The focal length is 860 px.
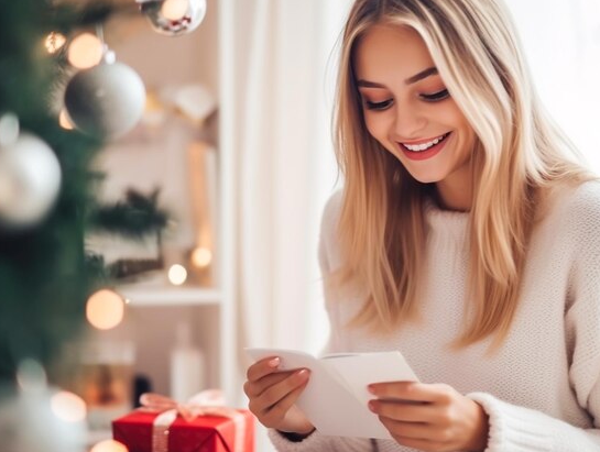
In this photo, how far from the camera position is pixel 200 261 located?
1.87 metres

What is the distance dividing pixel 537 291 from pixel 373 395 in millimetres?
311

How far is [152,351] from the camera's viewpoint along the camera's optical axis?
6.95ft

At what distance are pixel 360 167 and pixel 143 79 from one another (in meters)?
0.89

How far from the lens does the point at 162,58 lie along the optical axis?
209 centimetres

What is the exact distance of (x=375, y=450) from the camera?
135 cm

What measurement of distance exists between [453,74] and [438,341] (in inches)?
16.1

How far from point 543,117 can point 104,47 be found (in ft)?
2.24

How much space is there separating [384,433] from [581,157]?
53cm

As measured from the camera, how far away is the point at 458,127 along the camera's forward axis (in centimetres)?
119

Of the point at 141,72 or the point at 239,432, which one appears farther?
the point at 141,72

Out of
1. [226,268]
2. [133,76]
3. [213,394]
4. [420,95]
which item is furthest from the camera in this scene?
[226,268]

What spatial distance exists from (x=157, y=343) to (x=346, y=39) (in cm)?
112

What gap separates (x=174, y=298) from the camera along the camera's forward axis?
1.79 metres

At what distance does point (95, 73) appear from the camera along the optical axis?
2.60 ft

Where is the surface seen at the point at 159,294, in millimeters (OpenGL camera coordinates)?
(-293, -142, -1794)

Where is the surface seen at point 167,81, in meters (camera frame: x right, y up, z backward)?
(-0.32, 0.35, -2.10)

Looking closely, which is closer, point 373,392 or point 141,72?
point 373,392

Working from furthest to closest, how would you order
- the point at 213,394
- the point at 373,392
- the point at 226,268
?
the point at 226,268
the point at 213,394
the point at 373,392

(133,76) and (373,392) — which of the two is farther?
(373,392)

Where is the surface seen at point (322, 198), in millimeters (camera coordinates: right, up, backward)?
(50, 62, -1932)

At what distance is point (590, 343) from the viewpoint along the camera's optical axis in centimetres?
113

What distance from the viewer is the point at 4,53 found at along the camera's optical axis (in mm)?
688
